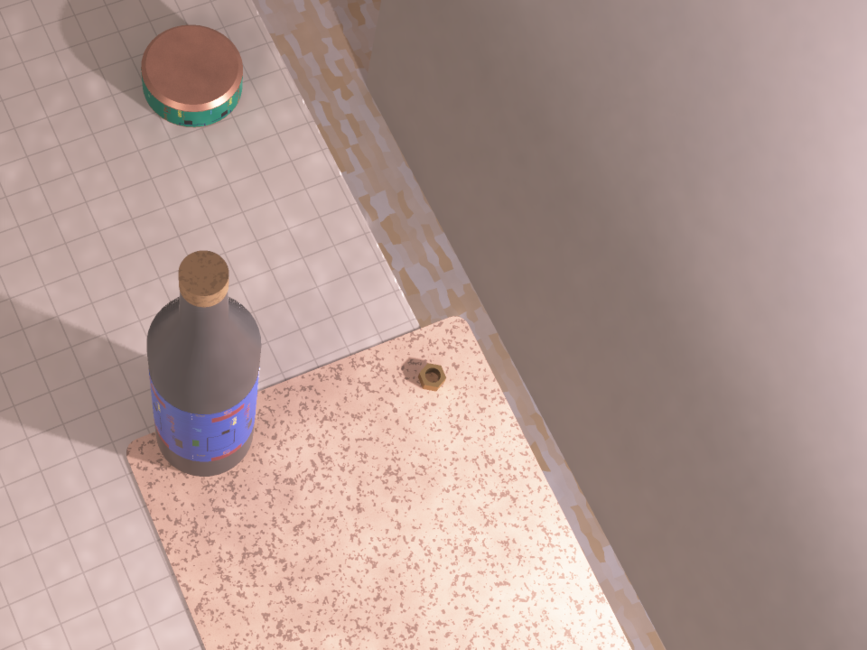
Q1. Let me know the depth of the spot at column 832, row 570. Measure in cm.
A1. approximately 149 cm

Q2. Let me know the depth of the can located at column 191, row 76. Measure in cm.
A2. approximately 124 cm

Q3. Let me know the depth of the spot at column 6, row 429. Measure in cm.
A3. approximately 114 cm

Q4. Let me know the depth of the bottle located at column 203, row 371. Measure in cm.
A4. approximately 95 cm

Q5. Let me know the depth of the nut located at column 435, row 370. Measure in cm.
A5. approximately 120 cm

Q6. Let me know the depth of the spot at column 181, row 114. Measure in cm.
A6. approximately 123 cm

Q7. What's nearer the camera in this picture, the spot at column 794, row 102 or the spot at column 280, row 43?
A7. the spot at column 794, row 102

